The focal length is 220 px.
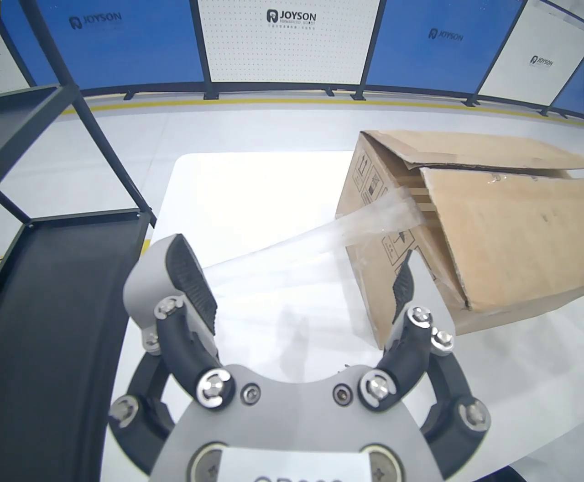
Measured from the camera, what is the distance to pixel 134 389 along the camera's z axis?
6.9 centimetres

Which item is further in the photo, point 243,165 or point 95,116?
point 95,116

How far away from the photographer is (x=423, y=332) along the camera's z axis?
80mm

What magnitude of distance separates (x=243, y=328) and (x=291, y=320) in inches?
2.52

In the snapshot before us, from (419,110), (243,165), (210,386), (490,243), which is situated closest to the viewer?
(210,386)

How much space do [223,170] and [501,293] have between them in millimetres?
478

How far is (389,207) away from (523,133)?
10.878 ft

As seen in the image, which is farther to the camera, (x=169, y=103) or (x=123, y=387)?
(x=169, y=103)

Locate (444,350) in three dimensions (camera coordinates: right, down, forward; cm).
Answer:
(5.5, 4.1, 7.9)

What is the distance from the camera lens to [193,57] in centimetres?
176.3

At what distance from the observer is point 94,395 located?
0.37 metres

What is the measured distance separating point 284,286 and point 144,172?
4.836ft

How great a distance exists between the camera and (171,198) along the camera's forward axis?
406 mm

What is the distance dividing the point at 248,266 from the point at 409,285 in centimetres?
26.2

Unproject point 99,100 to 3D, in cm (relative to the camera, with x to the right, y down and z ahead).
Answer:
(-181.0, -128.9, 184.6)

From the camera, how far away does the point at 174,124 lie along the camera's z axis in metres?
1.69

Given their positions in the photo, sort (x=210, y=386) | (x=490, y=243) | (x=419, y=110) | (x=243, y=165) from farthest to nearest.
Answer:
(x=419, y=110) → (x=243, y=165) → (x=490, y=243) → (x=210, y=386)

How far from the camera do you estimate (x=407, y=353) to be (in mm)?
69

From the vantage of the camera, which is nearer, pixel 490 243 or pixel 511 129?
pixel 490 243

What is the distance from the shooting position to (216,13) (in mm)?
1559

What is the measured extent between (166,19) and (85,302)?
2.19 meters

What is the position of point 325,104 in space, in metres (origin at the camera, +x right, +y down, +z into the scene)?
(0.269, -1.341, 2.098)

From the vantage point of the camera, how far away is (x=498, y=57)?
80.30 inches
